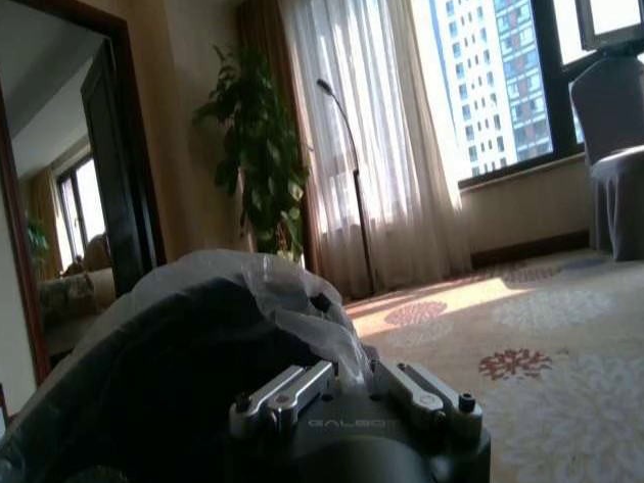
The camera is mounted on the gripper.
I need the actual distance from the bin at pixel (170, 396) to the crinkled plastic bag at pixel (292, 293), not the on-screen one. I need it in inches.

3.5in

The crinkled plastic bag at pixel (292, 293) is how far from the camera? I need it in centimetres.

22.5cm

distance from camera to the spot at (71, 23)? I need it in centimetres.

240.0cm

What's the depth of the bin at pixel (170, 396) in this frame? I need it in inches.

7.9in

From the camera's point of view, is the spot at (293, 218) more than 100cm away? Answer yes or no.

yes

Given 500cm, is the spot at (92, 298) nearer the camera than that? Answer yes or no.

yes

